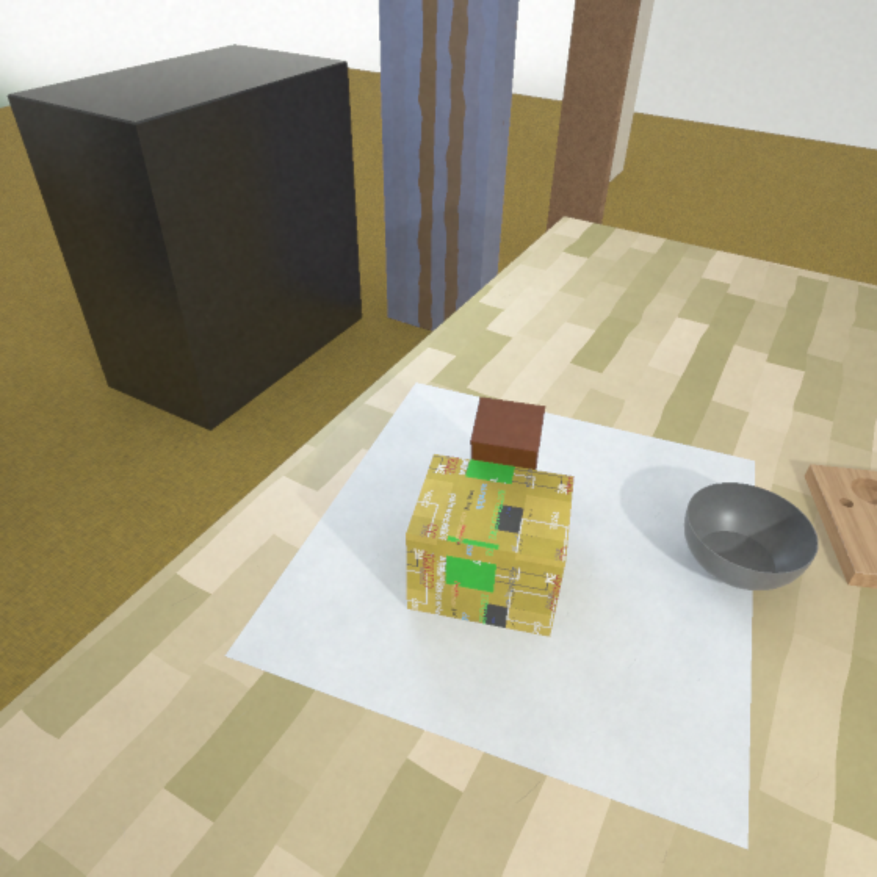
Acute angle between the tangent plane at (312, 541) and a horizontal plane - 1 deg
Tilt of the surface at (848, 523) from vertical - 90 deg
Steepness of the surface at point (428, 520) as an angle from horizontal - 0 deg
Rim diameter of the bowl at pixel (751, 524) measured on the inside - 4 in
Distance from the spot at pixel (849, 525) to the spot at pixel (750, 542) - 4 in
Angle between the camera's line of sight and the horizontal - 39 deg
